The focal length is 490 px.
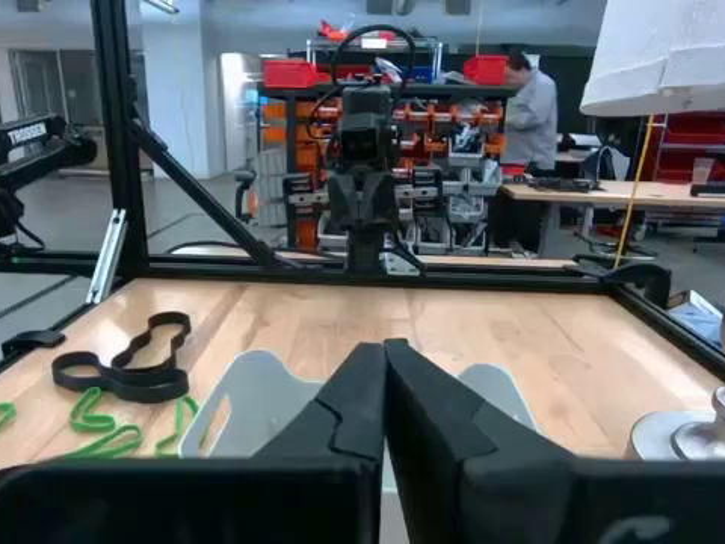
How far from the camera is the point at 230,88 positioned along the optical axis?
4.904 metres

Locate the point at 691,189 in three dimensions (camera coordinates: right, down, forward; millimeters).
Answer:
(1538, -387, 2373)

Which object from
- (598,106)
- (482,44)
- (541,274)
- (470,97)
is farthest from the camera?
(482,44)

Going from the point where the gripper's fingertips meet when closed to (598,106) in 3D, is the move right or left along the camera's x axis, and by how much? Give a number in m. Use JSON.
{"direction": "right", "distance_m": 0.127}

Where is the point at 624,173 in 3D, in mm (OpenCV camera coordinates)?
(1732, -657, 3336)

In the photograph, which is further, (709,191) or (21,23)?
(21,23)

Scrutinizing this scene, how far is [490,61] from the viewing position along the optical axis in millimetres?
2266

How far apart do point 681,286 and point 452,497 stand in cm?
367.8

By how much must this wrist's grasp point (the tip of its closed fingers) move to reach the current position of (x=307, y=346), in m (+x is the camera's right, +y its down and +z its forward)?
(-0.066, 0.063, 0.426)

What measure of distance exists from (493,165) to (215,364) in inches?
73.64

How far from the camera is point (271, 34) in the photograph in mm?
4654

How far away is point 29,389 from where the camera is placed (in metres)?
0.426

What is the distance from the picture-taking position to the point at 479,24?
4138 mm

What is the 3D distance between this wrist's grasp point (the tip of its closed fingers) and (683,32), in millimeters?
201

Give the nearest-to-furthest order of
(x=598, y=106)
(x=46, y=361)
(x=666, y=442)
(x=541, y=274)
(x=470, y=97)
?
(x=598, y=106) → (x=666, y=442) → (x=46, y=361) → (x=541, y=274) → (x=470, y=97)

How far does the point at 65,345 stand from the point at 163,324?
0.107 metres

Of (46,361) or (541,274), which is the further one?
(541,274)

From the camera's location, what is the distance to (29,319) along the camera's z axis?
246.6 centimetres

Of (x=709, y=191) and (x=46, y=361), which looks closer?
(x=46, y=361)

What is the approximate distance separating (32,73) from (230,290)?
5.195 metres

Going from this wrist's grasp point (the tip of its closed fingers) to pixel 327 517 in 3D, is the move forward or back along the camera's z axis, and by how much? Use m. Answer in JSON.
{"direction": "back", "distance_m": 0.075}

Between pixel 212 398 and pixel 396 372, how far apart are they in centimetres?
24.3

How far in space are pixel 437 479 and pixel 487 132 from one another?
86.27 inches

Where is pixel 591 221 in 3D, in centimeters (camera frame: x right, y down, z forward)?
(161.0, -35.7, 354.6)

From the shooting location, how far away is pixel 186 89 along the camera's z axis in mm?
4812

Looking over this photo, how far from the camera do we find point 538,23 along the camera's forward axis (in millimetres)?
4137

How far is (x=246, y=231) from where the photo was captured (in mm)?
723
